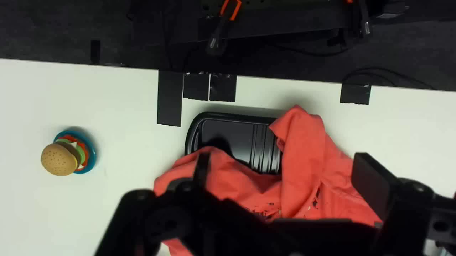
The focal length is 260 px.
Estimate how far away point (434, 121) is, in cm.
45.7
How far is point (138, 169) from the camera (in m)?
0.556
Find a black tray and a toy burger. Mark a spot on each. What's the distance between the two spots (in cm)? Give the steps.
Black tray: pixel (238, 133), depth: about 51.2 cm
Toy burger: pixel (68, 155), depth: about 50.2 cm
Offset across the image: about 32.8 cm
Depth offset = 51.2 - 50.2 = 1.0 cm
Total distance = sqrt(offset across the image^2 + depth offset^2) = sqrt(32.8^2 + 1.0^2) = 32.8 cm
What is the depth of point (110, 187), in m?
0.575
